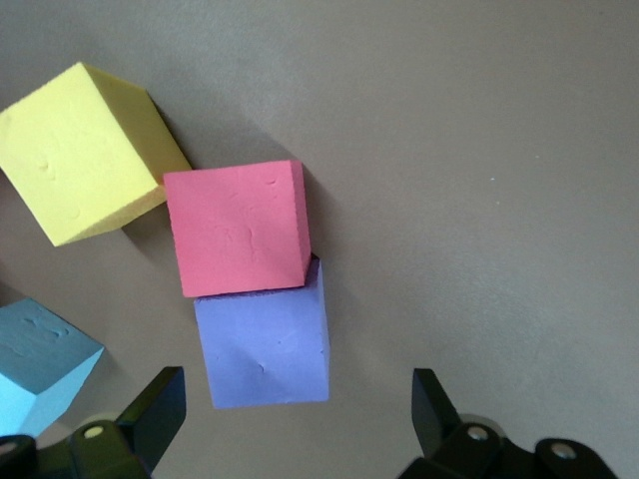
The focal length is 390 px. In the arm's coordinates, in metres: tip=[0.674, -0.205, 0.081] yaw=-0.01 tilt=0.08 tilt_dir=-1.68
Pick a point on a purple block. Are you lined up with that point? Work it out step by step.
Purple block: pixel (266, 344)
Where the gripper would land: (302, 360)
Gap right in the picture ~ -0.018 m
Gap up in the picture ~ 0.009 m
Picture right, in the arm's axes = (cos(yaw), sin(yaw)) = (cos(-0.01), sin(-0.01)) = (1.000, -0.010)
Picture up, in the arm's axes = (-sin(yaw), cos(yaw)) = (0.010, 1.000)
Move = gap right * picture right + gap up * picture up = -0.018 * (1.000, -0.010) + 0.009 * (0.010, 1.000) = (-0.018, 0.009) m
Goal = tip + move = (0.674, -0.205) + (-0.018, 0.009) = (0.656, -0.196) m
Length of the move = sqrt((-0.018)**2 + 0.009**2) = 0.02012 m
Lined up (within 0.02 m)? 0.02012 >= 0.02, so no
